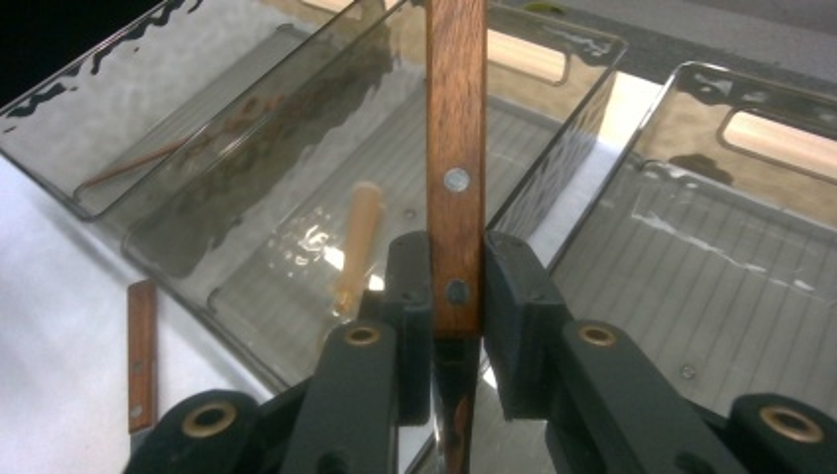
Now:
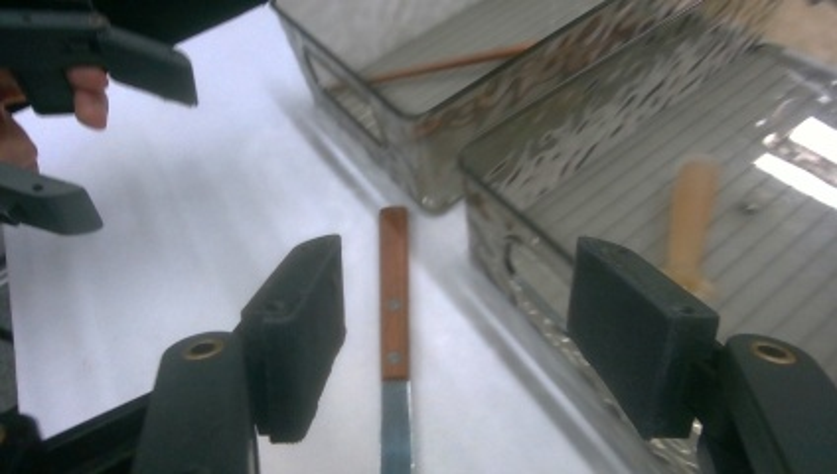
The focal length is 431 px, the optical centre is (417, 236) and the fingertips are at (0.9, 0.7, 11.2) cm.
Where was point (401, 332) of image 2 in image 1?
[145, 387]
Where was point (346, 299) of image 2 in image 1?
[107, 374]
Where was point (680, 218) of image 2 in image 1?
[351, 234]
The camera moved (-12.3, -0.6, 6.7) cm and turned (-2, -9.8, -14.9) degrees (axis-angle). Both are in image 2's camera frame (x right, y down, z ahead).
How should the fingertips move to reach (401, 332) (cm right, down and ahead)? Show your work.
Same point in image 1: (145, 387)
Lens distortion: small
With the camera's turn undone = (145, 387) rotated by (2, 9.8, 14.9) degrees = (216, 299)
Disparity in x = 216 − 401 = -185 px
Pixels from centre = 216 − 417 = -201 px
Depth = (focal length × move right − pixels from centre × move ahead) / disparity = (431 × (-12.3) − (-201) × 6.7) / (-185) = (-5301.3 − (-1346.7)) / (-185) = -3954.6 / (-185) = 21.4 cm
Right of the camera = (x − centre x) × depth / focal length = (401 − 417) × 21.4 / 431 = -0.8 cm
Down from the camera = (y − centre y) × depth / focal length = (332 − 236) × 21.4 / 431 = 4.8 cm
From the fingertips = (right, down, depth) − fingertips = (-0.8, 4.8, 21.4) − (0.9, 0.7, 11.2) = (-1.7, 4.1, 10.2) cm
Between the fingers? no
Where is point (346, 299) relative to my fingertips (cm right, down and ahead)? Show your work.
Same point in image 1: (107, 374)
Lens distortion: small
With the camera's turn undone = (107, 374) rotated by (2, 9.8, 14.9) degrees = (189, 279)
Disparity in x = 189 − 346 = -157 px
Pixels from centre = 189 − 417 = -228 px
Depth = (focal length × move right − pixels from centre × move ahead) / disparity = (431 × (-12.3) − (-228) × 6.7) / (-157) = (-5301.3 − (-1527.6)) / (-157) = -3773.7 / (-157) = 24.0 cm
Right of the camera = (x − centre x) × depth / focal length = (346 − 417) × 24.0 / 431 = -4.0 cm
Down from the camera = (y − centre y) × depth / focal length = (299 − 236) × 24.0 / 431 = 3.5 cm
From the fingertips = (right, down, depth) − fingertips = (-4.0, 3.5, 24.0) − (0.9, 0.7, 11.2) = (-4.9, 2.8, 12.8) cm
Between the fingers? no
